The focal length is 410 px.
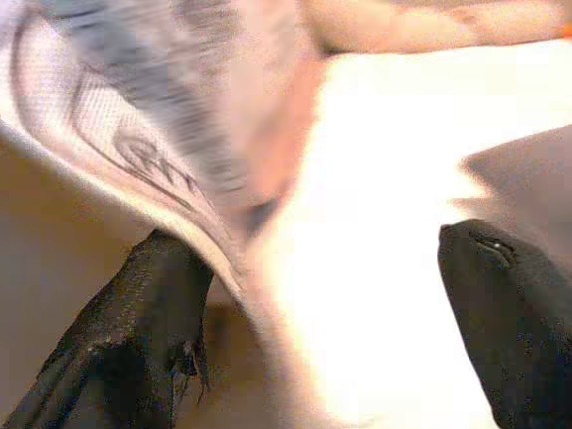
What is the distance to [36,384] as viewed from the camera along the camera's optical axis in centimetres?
5.8

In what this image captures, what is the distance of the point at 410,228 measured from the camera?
449 mm

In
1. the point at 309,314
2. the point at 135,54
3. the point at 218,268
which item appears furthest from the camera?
the point at 309,314

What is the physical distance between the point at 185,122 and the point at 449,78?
0.74m

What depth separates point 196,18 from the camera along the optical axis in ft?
1.32

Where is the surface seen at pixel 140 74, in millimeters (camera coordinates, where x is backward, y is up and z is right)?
(-294, 101, -105)

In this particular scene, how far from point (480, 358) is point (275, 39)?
685 millimetres

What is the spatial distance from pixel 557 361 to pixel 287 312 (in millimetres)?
320

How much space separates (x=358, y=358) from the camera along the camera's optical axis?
1.070 feet

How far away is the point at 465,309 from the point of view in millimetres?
87

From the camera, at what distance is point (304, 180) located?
562mm

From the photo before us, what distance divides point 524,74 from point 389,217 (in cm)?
65.4

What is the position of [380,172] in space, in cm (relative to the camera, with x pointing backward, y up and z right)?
(-55.8, 5.7, 13.0)

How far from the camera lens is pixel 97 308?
0.07m

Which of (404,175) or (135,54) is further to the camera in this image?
(404,175)

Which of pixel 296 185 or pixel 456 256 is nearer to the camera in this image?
pixel 456 256

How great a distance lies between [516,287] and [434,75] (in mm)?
946

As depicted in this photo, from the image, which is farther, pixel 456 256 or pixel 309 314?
pixel 309 314

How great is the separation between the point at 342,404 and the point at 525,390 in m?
0.26

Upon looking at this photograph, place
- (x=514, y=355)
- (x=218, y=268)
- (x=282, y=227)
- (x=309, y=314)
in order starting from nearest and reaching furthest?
(x=514, y=355)
(x=218, y=268)
(x=309, y=314)
(x=282, y=227)

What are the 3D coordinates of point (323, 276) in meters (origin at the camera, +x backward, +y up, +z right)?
(-0.401, -0.062, 0.037)

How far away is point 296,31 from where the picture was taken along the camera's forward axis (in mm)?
862

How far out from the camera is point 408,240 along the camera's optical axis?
0.43 m
